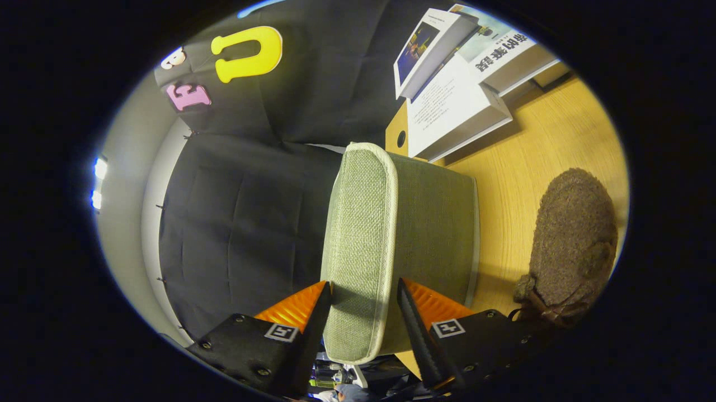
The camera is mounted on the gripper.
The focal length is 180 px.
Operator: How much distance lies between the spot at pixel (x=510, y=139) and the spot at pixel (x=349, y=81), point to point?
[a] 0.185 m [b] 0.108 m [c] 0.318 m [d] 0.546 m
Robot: [d]
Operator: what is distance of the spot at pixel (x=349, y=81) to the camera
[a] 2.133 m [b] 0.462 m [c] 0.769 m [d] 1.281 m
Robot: [b]
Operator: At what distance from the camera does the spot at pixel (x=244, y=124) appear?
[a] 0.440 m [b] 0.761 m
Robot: [b]
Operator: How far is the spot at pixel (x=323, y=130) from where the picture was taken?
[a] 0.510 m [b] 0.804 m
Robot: [b]
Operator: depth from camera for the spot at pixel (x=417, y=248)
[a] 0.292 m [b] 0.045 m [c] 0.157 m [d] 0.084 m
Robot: [c]
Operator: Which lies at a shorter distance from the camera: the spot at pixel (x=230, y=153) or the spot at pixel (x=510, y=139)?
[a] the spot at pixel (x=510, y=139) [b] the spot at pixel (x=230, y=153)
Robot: [a]
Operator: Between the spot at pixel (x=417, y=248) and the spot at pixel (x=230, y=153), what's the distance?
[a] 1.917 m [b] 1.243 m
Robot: [b]
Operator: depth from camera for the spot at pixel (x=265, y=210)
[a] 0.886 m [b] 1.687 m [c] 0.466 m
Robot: [a]
